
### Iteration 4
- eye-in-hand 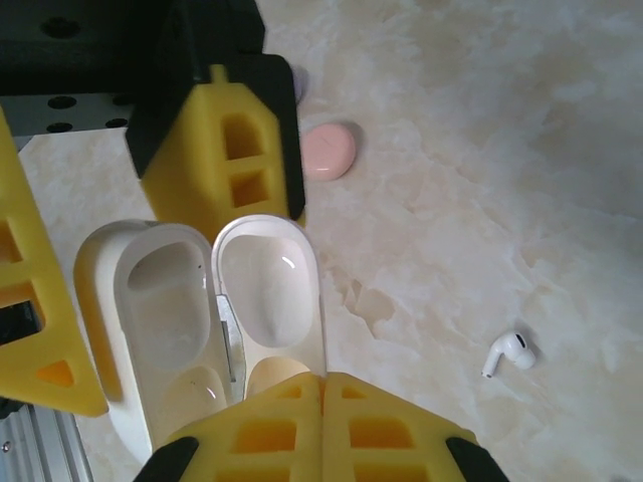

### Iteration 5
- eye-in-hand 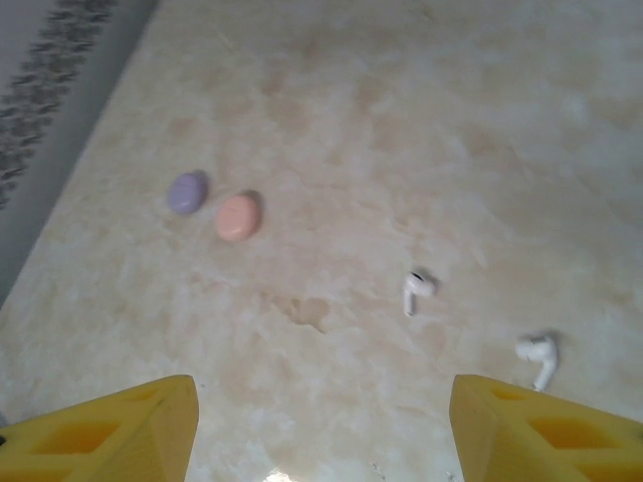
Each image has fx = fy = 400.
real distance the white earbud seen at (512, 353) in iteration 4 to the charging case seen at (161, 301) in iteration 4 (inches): 8.4
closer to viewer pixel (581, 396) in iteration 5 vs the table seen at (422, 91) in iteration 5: pixel (581, 396) in iteration 5
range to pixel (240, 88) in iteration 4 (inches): 3.4
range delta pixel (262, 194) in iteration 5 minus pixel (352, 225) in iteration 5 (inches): 2.5
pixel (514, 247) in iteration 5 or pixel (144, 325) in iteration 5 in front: pixel (514, 247) in iteration 5
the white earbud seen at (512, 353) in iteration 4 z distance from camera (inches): 9.0
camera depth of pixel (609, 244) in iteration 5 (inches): 9.9
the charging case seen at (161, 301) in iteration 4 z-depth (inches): 3.1
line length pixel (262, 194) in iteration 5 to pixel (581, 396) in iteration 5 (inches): 12.4
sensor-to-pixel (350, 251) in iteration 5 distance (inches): 13.4
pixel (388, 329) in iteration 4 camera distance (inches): 10.7
